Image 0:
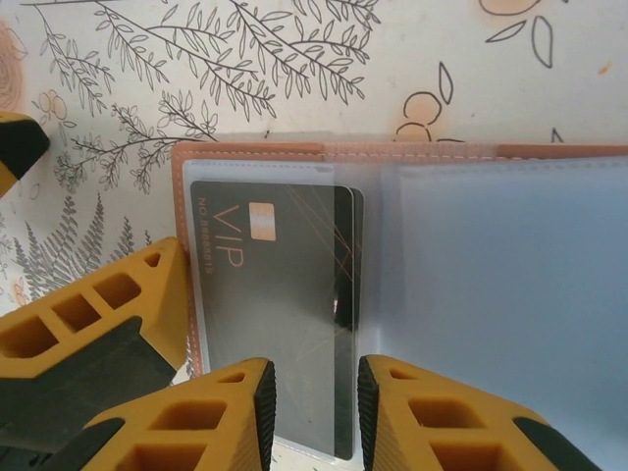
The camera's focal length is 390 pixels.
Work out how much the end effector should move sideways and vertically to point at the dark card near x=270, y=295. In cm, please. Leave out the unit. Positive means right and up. -1.4, +0.4
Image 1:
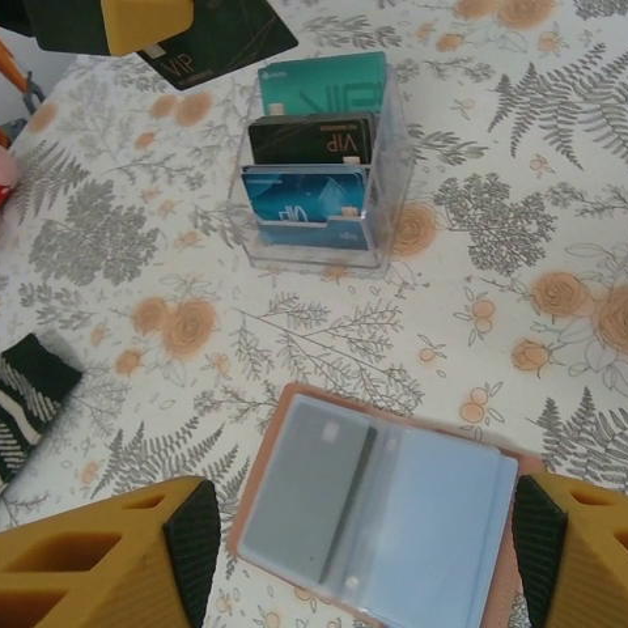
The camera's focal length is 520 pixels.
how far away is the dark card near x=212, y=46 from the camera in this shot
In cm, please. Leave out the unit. 24.6
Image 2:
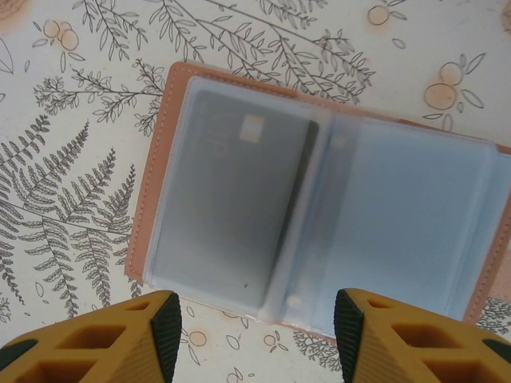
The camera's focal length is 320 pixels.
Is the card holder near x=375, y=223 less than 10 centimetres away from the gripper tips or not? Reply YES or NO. YES
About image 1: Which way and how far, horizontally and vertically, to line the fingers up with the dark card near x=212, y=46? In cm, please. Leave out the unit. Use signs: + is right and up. -7.3, +7.8
